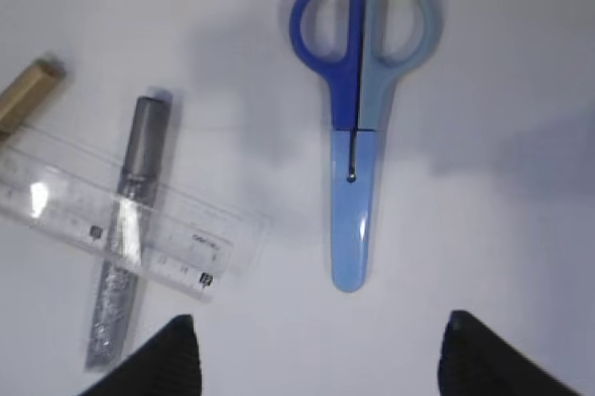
[INFO] the blue scissors at [356, 150] fingertip range: 92 mm
